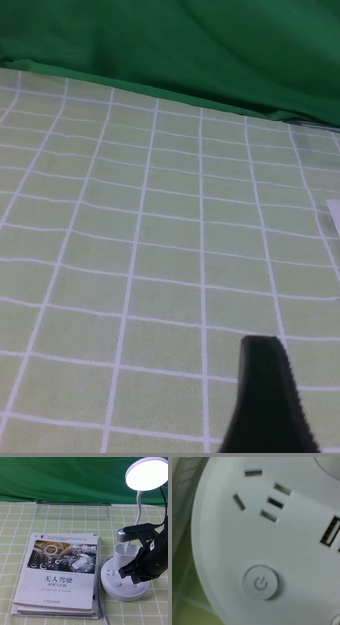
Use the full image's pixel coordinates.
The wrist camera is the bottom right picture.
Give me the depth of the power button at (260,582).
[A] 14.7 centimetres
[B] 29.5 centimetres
A
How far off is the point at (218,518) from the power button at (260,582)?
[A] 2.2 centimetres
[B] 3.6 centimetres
B
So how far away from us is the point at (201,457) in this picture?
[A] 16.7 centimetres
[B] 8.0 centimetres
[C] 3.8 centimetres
A
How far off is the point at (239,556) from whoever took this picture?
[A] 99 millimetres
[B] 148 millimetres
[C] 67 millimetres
B
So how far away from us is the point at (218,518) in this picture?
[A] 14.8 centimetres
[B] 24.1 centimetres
A
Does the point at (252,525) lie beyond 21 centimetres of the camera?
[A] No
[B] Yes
A
